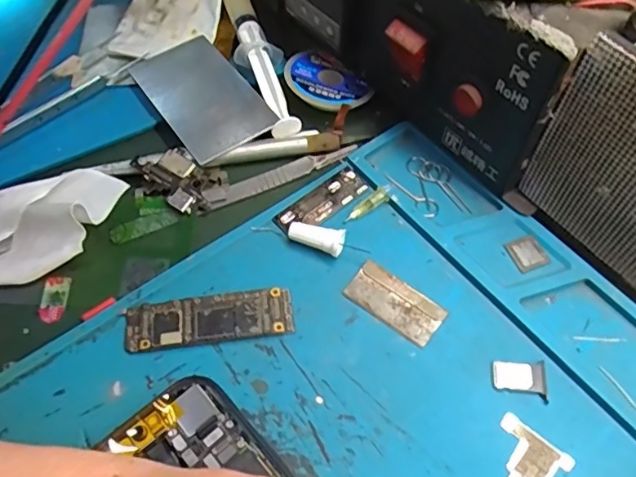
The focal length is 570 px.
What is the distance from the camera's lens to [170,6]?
309mm

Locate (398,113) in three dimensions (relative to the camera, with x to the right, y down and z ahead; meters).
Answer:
(0.038, -0.060, 0.272)

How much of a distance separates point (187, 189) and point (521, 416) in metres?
0.163

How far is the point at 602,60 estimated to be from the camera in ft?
0.595

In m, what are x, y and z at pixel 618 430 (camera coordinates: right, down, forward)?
(0.106, 0.068, 0.199)

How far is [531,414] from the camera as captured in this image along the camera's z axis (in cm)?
20.2

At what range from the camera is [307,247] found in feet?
0.785

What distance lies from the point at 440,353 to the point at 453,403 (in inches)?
0.75

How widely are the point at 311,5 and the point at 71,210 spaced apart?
142 millimetres

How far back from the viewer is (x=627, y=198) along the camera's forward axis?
0.203 meters

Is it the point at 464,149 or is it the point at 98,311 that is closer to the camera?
the point at 98,311

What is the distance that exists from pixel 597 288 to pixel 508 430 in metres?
0.069

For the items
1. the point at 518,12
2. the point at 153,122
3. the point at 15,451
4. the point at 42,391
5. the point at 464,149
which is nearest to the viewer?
the point at 15,451

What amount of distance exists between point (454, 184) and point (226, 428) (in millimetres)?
144

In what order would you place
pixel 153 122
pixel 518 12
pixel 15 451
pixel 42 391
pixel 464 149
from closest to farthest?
pixel 15 451, pixel 518 12, pixel 42 391, pixel 464 149, pixel 153 122

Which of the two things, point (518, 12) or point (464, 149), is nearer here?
point (518, 12)

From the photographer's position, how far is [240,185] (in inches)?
10.19

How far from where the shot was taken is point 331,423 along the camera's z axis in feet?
0.663

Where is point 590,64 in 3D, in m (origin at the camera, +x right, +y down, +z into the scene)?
(0.090, -0.057, 0.186)

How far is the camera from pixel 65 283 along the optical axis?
0.767ft

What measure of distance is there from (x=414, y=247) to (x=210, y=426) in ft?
0.353

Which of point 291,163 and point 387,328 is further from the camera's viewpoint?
point 291,163

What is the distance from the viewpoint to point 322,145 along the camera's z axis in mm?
266
